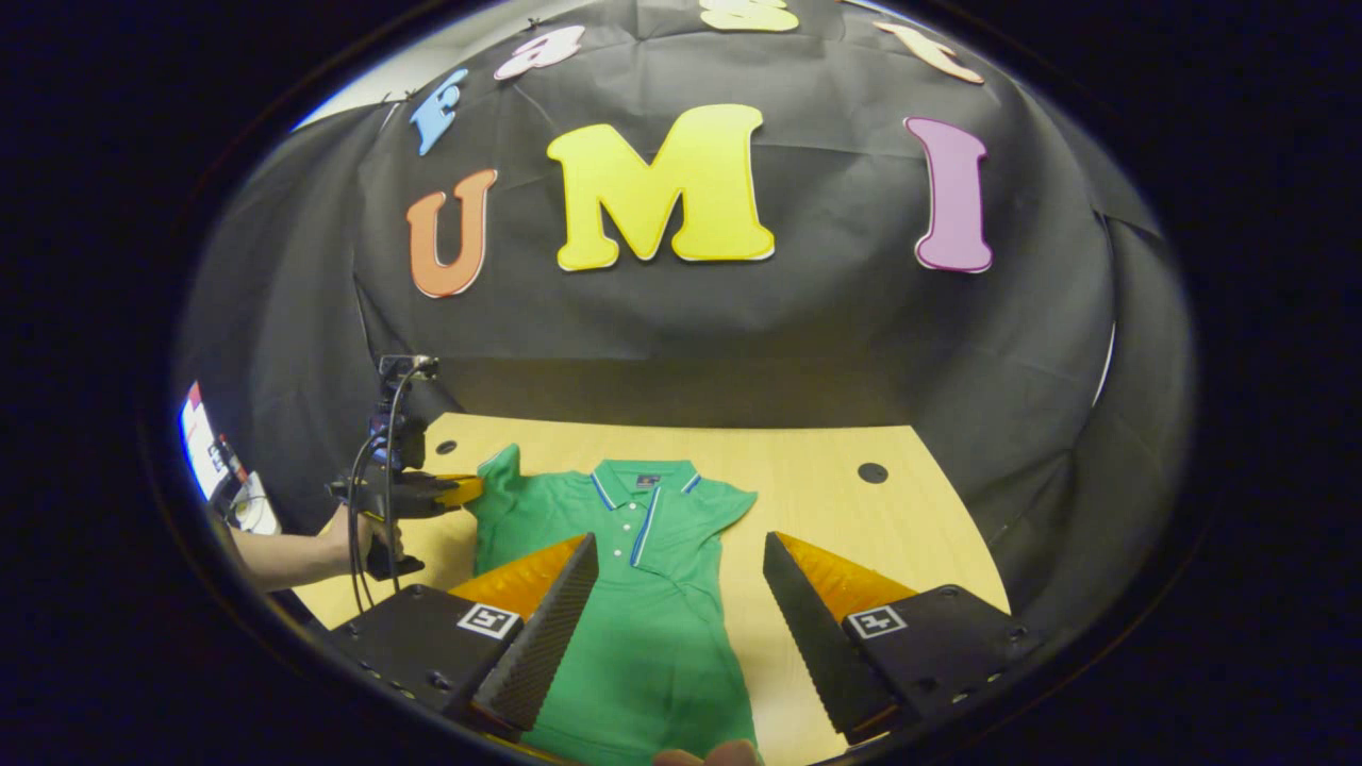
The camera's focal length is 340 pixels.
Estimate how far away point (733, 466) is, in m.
0.542
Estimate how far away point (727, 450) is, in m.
0.584
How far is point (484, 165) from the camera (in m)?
0.428
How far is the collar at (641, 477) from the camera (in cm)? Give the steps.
Actual size: about 15.9 cm
Edges: (595, 488), (693, 466)
Size in the image = sqrt((693 - 595)^2 + (488 - 466)^2) = 100 px
Distance = focal length * actual size / size in the image = 340 * 15.9 / 100 = 54.1 cm
